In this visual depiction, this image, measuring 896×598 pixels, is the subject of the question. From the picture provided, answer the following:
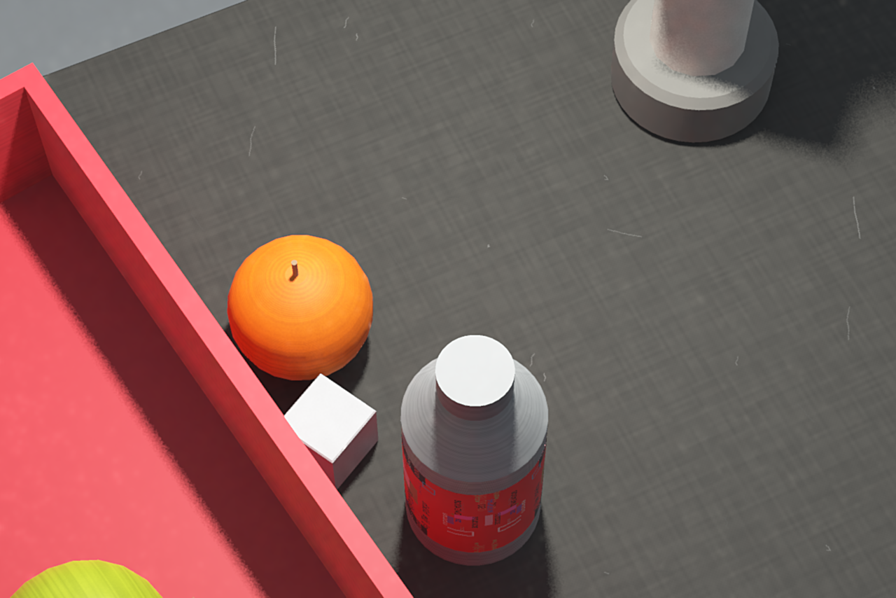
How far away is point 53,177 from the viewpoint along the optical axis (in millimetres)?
962

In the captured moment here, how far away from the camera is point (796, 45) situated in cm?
100.0

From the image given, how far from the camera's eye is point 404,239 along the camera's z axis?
0.948 m

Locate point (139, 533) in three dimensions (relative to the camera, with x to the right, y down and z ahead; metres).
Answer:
(-0.131, 0.100, 0.875)

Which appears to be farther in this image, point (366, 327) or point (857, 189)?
point (857, 189)

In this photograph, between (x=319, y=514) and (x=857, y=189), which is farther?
(x=857, y=189)

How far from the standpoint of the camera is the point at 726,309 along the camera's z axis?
0.930 m

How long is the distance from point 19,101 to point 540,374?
261mm

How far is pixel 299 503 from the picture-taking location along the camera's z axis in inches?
33.03

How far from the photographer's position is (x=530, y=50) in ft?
3.279

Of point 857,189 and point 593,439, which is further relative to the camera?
point 857,189

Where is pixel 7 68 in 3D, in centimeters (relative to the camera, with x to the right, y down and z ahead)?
(-43.3, -22.6, 201.5)

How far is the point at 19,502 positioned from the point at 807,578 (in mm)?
338

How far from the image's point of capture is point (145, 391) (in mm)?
908

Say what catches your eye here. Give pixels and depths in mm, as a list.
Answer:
- block (334, 428): 869 mm

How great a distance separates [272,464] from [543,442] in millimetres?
118

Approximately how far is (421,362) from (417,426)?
4.81 inches

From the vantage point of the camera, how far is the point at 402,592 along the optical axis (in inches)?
30.92
